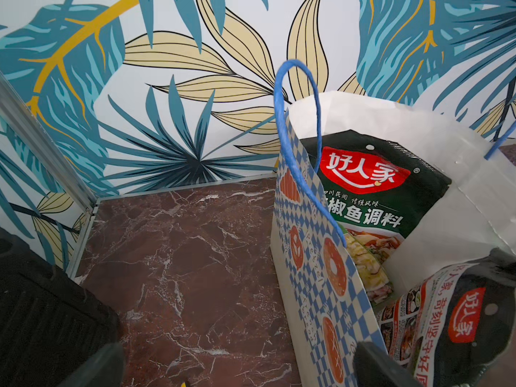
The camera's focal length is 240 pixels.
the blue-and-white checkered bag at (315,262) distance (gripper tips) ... 14.5 centimetres
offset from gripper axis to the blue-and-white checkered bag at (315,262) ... 7.1 centimetres right and 4.8 centimetres down
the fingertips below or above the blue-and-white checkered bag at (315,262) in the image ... below
